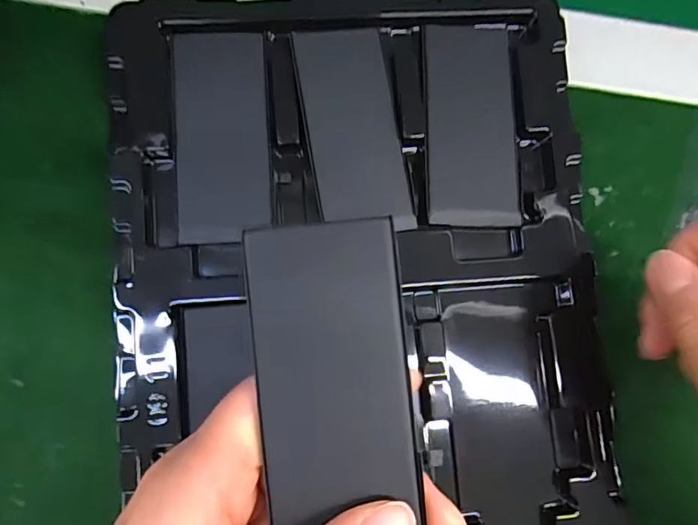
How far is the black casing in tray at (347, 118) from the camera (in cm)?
25.2
